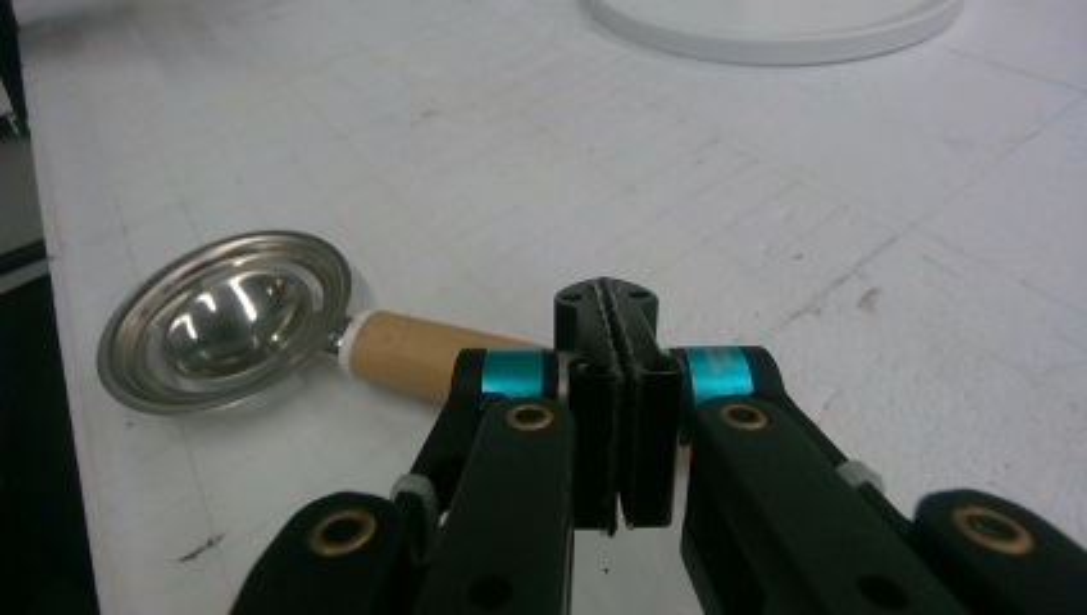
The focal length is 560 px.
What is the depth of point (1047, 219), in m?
0.179
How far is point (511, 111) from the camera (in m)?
0.256
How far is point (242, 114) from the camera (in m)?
0.280
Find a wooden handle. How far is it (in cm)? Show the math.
Location: (406, 349)
Opposite edges: (430, 398), (446, 325)
Size in pixels = √((446 − 430)² + (398 − 325)²) = 75 px
Real size ≈ 2.0 cm
Distance = focal length × real size / size in pixels = 560 × 2.0 / 75 = 14.9 cm
